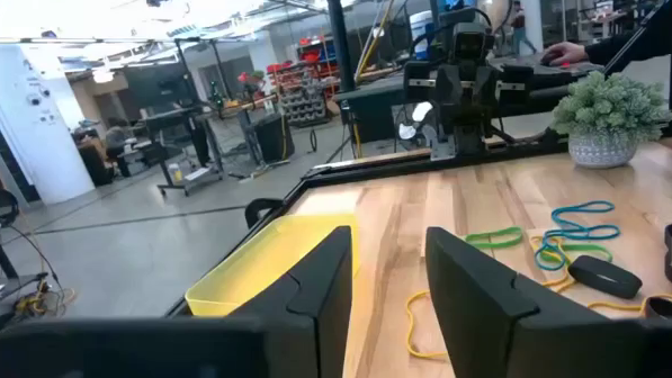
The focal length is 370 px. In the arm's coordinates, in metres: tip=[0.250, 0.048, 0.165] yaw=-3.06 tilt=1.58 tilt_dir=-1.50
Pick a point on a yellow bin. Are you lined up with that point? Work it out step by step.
Yellow bin: pixel (214, 289)
Spot straight below the gripper: below the image
Gap right in the image ≈ -0.173 m
Gap up in the image ≈ 0.190 m
Image right, in the arm's axes = (cos(yaw), sin(yaw)) = (cos(-3.06), sin(-3.06)) = (-0.997, -0.082)
Image up, in the arm's axes = (-sin(yaw), cos(yaw)) = (0.082, -0.997)
Move = gap right × image right + gap up × image up = -0.173 × (-0.997, -0.082) + 0.190 × (0.082, -0.997) = (0.188, -0.175) m
New position = tip + move = (0.250, 0.048) + (0.188, -0.175) = (0.438, -0.127) m
Length of the move = √(0.188² + (-0.175)²) = 0.257 m
Lined up (within 0.02 m)? 0.257 ≥ 0.02, so no
